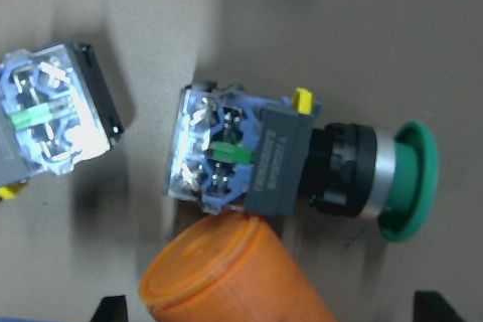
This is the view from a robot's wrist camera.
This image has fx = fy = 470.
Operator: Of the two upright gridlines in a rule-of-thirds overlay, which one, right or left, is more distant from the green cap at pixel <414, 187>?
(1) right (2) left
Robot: (2) left
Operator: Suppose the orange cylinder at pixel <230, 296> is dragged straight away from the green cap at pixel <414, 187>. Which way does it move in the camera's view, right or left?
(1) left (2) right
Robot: (1) left
